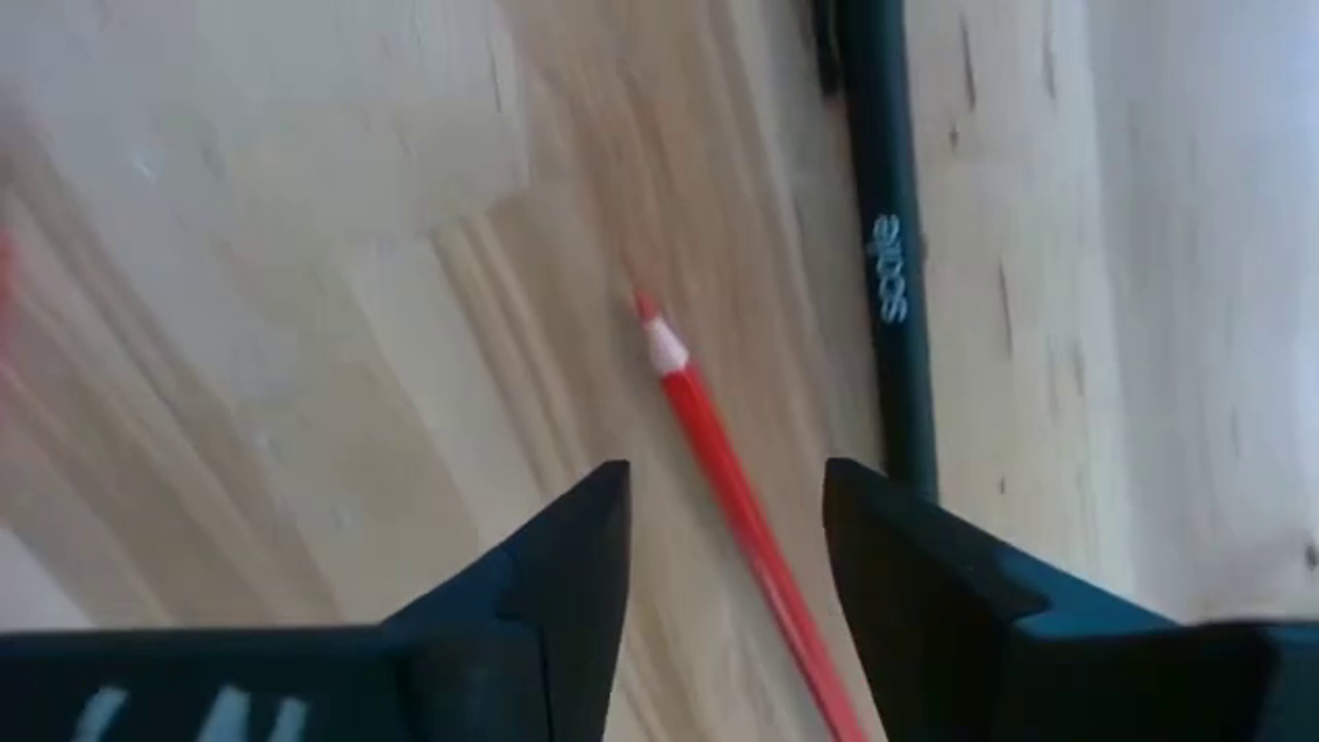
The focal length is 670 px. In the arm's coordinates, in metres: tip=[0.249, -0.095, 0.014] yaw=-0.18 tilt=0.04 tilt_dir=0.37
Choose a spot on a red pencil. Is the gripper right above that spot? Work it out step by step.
Red pencil: at (689, 400)
Spot straight below the gripper: (722, 423)
Offset right in the picture ≈ -0.007 m
Offset up in the picture ≈ 0.006 m
Picture right, in the arm's axes = (cos(yaw), sin(yaw)) = (cos(-0.18), sin(-0.18)) = (0.984, -0.179)
Picture up, in the arm's axes = (-sin(yaw), cos(yaw)) = (0.179, 0.984)
Move = offset right × picture right + offset up × picture up = -0.007 × (0.984, -0.179) + 0.006 × (0.179, 0.984) = (-0.006, 0.007) m
Target = tip + move = (0.249, -0.095) + (-0.006, 0.007) = (0.243, -0.088) m
Distance to move = √((-0.006)² + 0.007²) = 0.009 m
Lined up (within 0.02 m)? 0.009 < 0.02, so yes
